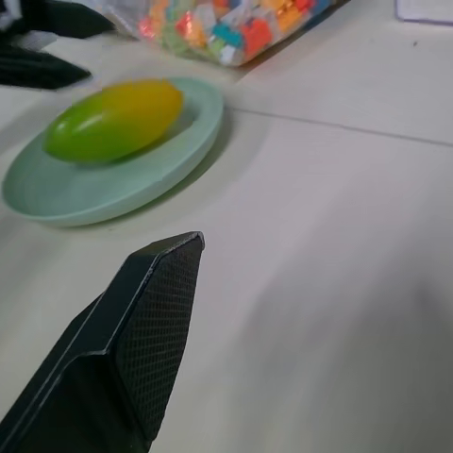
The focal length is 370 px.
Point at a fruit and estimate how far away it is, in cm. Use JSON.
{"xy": [113, 118], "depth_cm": 27.1}
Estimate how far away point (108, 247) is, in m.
0.25
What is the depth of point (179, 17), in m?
0.40
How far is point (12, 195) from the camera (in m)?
0.28
